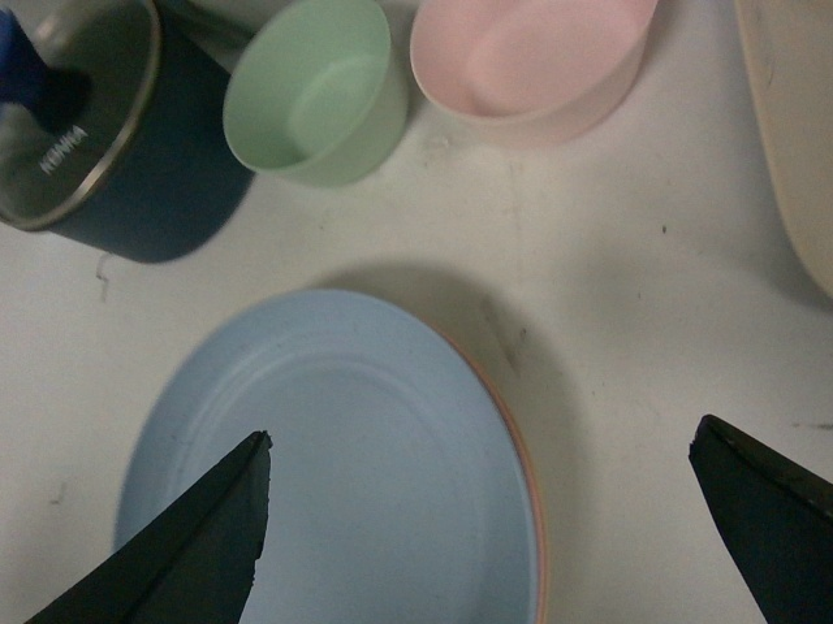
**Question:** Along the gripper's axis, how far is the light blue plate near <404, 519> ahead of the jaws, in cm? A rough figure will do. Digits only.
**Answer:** 8

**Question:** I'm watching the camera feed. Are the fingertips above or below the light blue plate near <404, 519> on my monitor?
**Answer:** above

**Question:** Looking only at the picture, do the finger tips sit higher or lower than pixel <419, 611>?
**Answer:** higher

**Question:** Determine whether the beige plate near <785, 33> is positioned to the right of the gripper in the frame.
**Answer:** yes

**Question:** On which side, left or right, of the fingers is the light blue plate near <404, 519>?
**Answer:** left

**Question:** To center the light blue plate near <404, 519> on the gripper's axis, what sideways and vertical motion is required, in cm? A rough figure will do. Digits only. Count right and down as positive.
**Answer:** [-1, 13]

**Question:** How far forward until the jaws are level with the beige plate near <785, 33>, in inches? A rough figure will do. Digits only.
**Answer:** 7

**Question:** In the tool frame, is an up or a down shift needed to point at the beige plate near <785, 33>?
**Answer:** up

